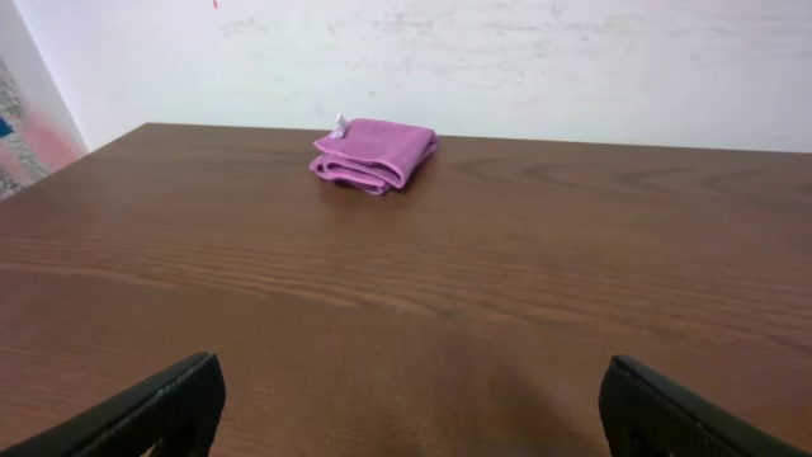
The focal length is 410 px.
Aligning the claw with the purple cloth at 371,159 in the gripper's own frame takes 4.2 centimetres left and 5.8 centimetres down.
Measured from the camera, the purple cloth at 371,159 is 45.2 centimetres away.
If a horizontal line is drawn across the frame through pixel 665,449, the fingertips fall above it.
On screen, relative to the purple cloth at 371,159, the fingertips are lower.
